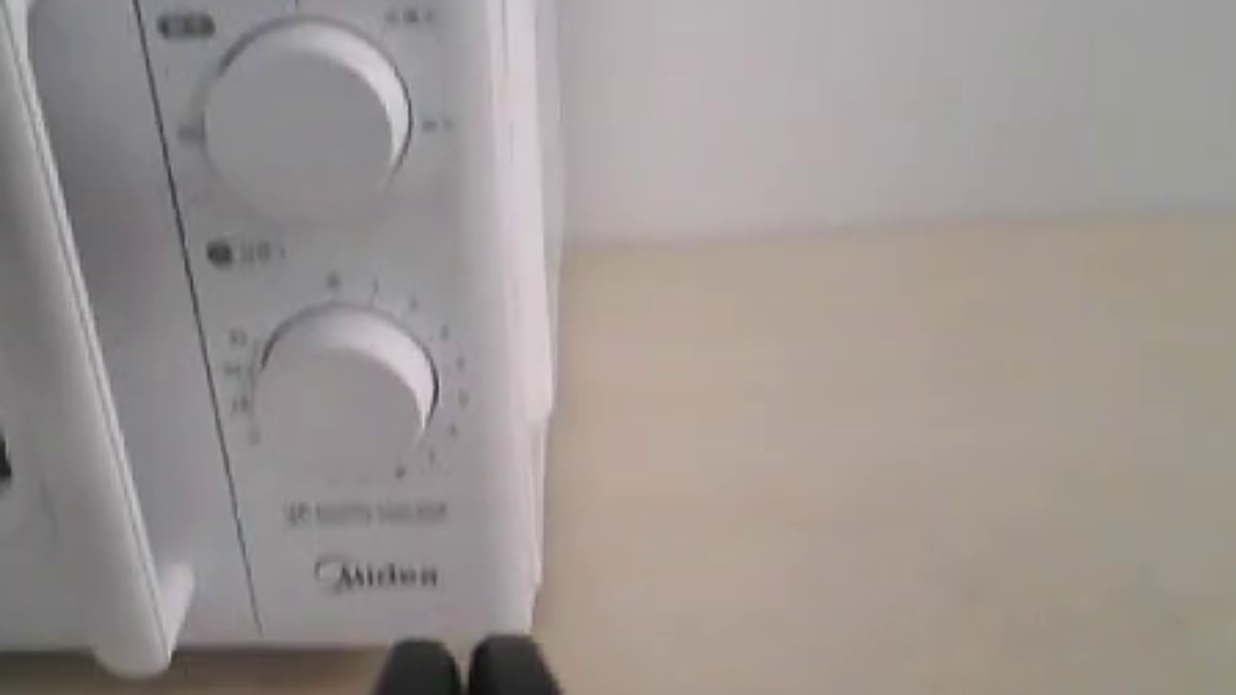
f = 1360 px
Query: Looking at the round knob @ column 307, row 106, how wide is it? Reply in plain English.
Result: For the round knob @ column 307, row 106, the width is 4.6 centimeters.
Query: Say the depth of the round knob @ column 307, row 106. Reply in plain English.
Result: The distance from the camera to the round knob @ column 307, row 106 is 30.2 centimeters.
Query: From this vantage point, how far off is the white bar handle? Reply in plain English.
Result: The distance from the camera to the white bar handle comes out to 30.2 centimeters.
